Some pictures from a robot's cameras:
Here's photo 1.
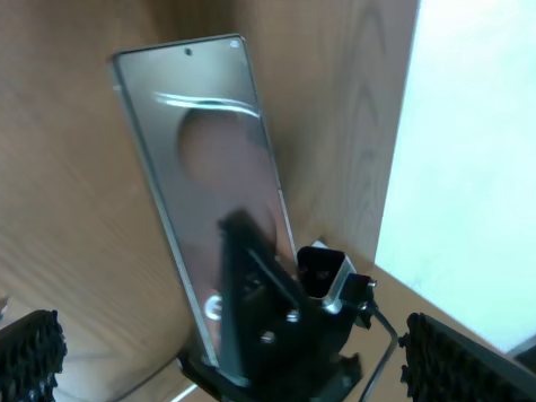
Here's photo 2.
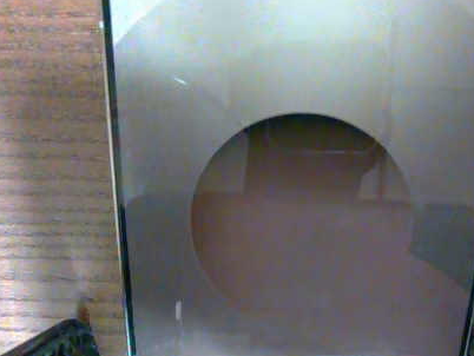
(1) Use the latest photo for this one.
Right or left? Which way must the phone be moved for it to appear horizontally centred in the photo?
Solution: left
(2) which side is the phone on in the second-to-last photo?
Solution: left
